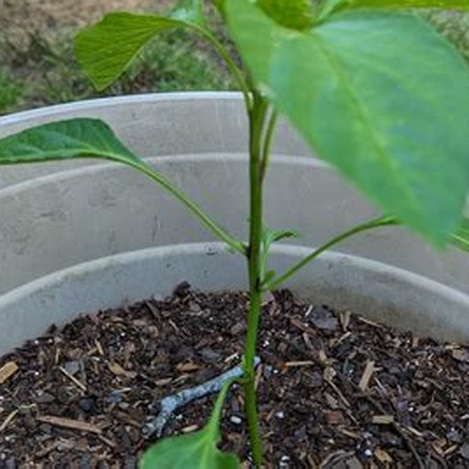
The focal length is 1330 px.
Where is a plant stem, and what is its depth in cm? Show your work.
Location: (253, 267)
Edge pixels: (253, 461), (257, 95)
Span in pixels = √((257 − 253)² + (461 − 95)²) = 366 px
Real span ≈ 13.4 cm
Depth = focal length × real span ÷ span in pixels = 1330 × 13.4 ÷ 366 = 48.7 cm
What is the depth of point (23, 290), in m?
0.64
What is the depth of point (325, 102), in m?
0.38
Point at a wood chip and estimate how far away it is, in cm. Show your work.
Location: (69, 424)
Edge pixels: (37, 417), (102, 431)
Span in pixels = √((102 − 37)² + (431 − 417)²) = 66 px
Real span ≈ 3.0 cm
Depth = focal length × real span ÷ span in pixels = 1330 × 3.0 ÷ 66 = 60.5 cm
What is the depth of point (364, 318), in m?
0.68
